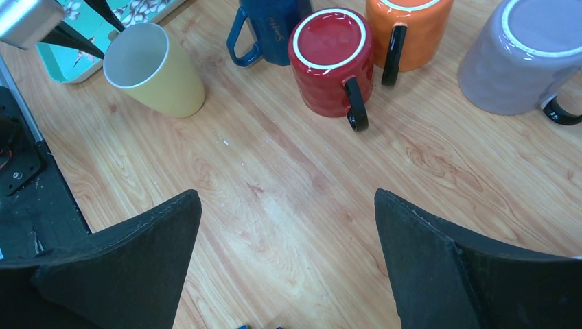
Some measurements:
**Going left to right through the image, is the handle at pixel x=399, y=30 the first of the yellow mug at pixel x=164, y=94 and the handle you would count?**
No

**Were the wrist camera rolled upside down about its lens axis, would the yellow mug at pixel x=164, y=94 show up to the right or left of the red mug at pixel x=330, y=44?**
Right

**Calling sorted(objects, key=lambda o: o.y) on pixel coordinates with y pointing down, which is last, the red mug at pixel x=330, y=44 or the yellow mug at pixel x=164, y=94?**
The yellow mug

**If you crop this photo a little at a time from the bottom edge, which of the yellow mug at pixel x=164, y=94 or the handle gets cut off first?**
The yellow mug

